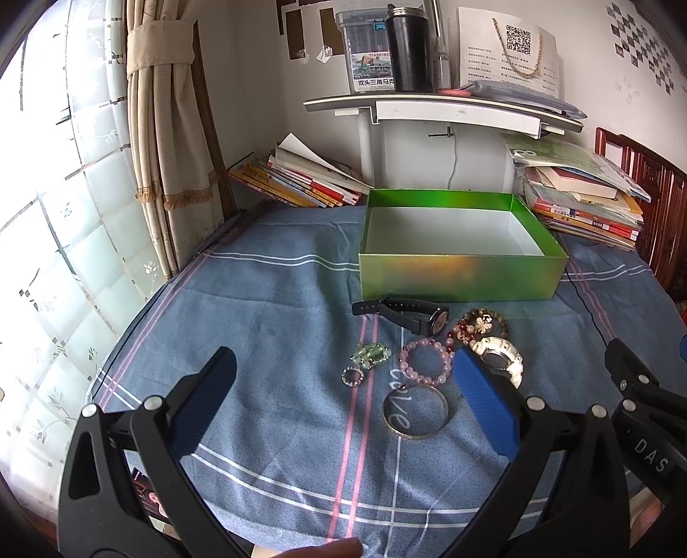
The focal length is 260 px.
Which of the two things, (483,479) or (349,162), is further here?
(349,162)

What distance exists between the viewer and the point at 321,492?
158 millimetres

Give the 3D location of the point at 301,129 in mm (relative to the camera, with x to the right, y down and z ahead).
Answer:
(-107, -366, 600)

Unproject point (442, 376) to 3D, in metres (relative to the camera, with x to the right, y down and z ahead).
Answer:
(0.097, 0.101, 0.232)

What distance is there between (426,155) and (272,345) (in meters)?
0.560

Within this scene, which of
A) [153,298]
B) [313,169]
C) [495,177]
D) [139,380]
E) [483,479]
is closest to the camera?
[483,479]

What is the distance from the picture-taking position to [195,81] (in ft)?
1.149

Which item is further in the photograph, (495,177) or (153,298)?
(495,177)

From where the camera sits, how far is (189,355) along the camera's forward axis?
28.2 cm

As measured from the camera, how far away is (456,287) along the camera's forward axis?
0.297 meters

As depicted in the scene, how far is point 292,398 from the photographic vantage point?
235mm

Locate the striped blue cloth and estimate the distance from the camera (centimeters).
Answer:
[266,309], 33.8 centimeters

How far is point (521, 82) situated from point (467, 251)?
381 millimetres

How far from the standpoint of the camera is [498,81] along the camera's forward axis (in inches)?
13.60

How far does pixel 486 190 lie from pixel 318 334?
0.587 metres

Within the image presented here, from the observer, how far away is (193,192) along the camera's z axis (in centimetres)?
41.3

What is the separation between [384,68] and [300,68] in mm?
259

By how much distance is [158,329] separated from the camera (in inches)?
12.56
